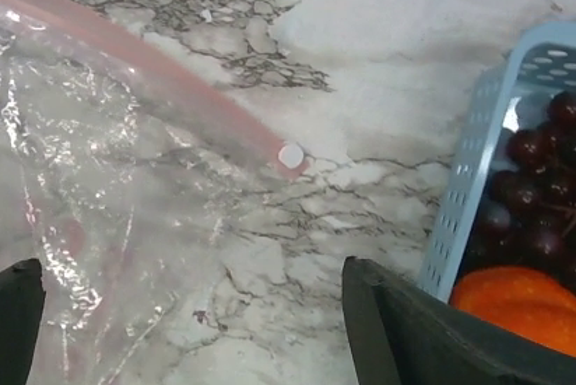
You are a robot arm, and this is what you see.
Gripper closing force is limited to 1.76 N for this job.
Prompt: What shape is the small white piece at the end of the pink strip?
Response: Round

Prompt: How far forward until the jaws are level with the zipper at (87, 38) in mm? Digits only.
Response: 154

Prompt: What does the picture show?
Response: A clear plastic bag with a pink edge lies on a marbled surface beside a blue basket holding dark grapes and an orange item, with dark gripper fingers in front.

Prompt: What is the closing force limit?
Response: 1.76 N

